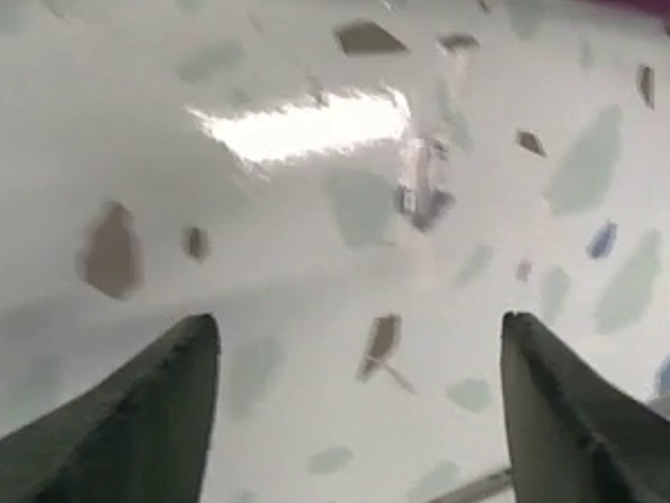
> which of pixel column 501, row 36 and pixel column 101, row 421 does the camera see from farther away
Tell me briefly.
The farther one is pixel column 501, row 36.
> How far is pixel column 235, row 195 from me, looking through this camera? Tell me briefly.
Maybe 195 millimetres.
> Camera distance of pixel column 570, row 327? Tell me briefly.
I'd say 252 millimetres.
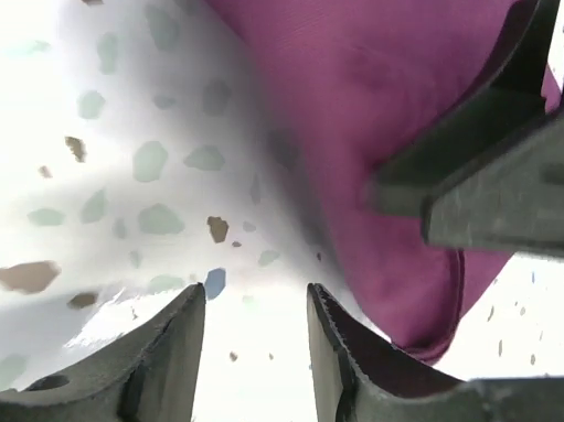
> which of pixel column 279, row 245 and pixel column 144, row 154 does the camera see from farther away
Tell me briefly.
The farther one is pixel column 279, row 245.
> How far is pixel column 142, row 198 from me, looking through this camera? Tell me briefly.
Maybe 181 millimetres.
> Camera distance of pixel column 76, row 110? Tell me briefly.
I'd say 163 millimetres.
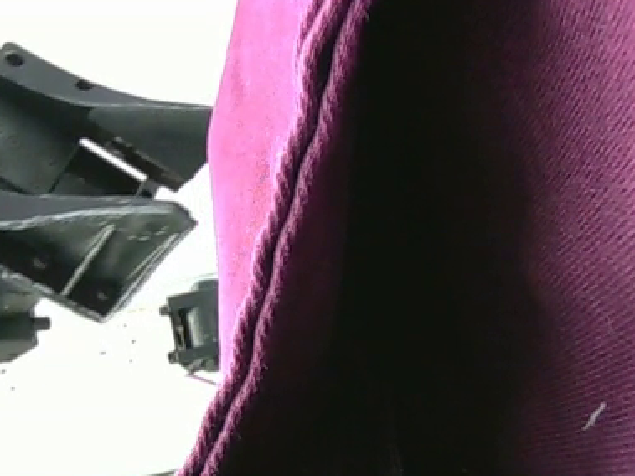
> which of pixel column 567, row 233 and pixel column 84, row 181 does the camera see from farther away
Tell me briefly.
The farther one is pixel column 84, row 181.
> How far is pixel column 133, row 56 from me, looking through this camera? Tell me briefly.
Maybe 767 millimetres.
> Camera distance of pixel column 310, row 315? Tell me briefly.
I'd say 91 millimetres.
